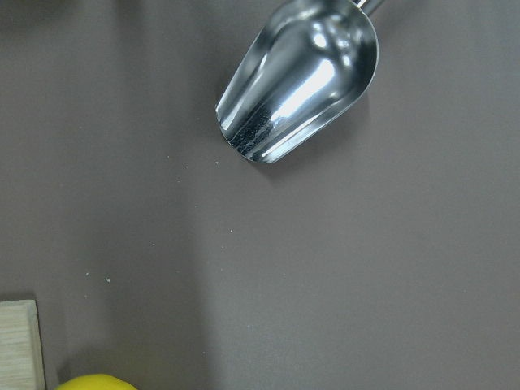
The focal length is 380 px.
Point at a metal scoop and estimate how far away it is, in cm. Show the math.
Location: (301, 76)
Edge pixels: (256, 38), (350, 106)
Size in the image = √((350 − 256)² + (106 − 38)²) = 116 px
True size ≈ 9.6 cm
Depth = focal length × true size / size in the image = 380 × 9.6 / 116 = 31.4 cm
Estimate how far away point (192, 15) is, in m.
0.34
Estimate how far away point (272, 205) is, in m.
0.34
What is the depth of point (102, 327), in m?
0.34
